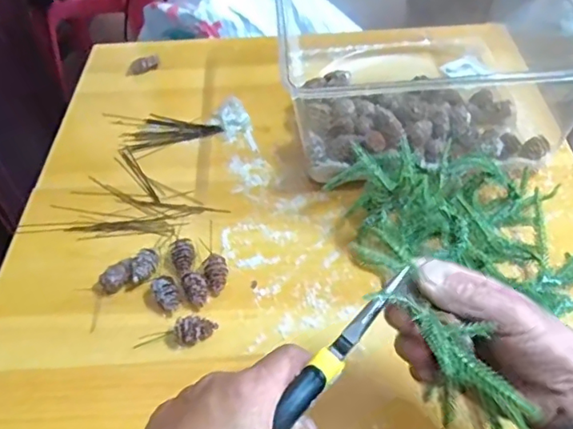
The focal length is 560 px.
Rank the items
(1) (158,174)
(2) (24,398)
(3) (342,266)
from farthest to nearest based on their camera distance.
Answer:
(1) (158,174)
(3) (342,266)
(2) (24,398)

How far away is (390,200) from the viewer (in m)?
0.507

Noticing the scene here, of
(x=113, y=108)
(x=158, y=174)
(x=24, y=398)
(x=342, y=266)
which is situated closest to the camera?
(x=24, y=398)

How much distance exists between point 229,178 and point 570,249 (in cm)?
34.7

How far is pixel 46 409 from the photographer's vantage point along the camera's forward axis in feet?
1.454

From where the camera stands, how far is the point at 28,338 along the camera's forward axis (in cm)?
48.4

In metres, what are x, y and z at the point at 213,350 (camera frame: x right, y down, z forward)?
(-0.062, 0.115, 0.472)

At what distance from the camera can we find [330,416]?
1.410 feet

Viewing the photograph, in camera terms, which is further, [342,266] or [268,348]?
[342,266]

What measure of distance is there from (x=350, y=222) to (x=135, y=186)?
236 mm

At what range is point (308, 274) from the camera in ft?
1.709

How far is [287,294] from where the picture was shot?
0.508m

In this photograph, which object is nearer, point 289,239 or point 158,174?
point 289,239

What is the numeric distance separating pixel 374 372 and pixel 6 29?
962 mm

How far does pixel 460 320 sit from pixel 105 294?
32.8 centimetres

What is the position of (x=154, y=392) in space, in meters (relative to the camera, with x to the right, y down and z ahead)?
(-0.107, 0.145, 0.453)

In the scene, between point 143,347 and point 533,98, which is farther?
point 533,98

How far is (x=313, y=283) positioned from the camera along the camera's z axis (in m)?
0.515

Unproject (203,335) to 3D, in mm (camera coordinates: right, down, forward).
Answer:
(-71, 104, 479)

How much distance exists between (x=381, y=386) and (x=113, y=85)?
518mm

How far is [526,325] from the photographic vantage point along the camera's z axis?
32.0 cm

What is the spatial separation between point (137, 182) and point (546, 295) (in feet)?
1.382

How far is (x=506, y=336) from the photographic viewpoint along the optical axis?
32.1 cm
